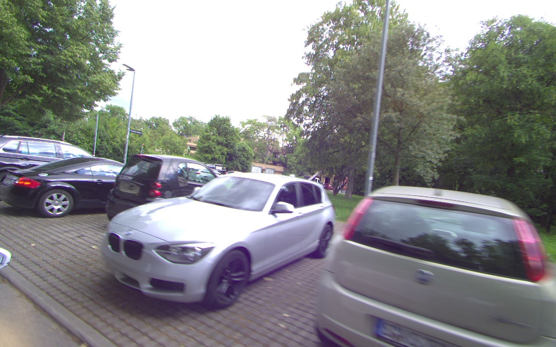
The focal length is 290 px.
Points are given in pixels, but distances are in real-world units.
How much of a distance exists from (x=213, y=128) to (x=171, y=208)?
4831cm

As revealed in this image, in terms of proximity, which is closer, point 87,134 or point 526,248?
point 526,248

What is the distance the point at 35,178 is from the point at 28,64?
7073mm

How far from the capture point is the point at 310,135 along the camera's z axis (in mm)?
26960

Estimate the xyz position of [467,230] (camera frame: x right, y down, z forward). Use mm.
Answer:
(1829, 460, 2777)

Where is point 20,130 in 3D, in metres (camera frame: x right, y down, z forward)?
(-26.65, -5.06, 29.40)

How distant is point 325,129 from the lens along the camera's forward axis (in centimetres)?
2150

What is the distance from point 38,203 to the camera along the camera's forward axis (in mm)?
5915

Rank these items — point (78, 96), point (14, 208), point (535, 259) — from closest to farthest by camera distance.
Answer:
point (535, 259) → point (14, 208) → point (78, 96)

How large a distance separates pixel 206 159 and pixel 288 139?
3160 centimetres

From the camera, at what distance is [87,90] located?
480 inches

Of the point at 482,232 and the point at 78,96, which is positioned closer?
the point at 482,232

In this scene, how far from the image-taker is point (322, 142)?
78.2 feet

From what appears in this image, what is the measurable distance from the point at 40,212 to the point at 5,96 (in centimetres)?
1130

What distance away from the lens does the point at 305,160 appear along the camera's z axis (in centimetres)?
2475

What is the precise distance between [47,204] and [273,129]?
218ft

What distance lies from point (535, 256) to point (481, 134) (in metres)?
16.0

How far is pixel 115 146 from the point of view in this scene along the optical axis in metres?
33.5

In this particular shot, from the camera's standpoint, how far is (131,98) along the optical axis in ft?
53.9

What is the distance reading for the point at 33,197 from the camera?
582cm

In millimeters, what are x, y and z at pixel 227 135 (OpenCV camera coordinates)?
(-8439, -7270, 46824)

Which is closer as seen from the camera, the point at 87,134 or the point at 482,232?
the point at 482,232

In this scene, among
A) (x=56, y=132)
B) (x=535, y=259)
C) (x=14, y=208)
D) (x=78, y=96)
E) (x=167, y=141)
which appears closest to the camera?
(x=535, y=259)
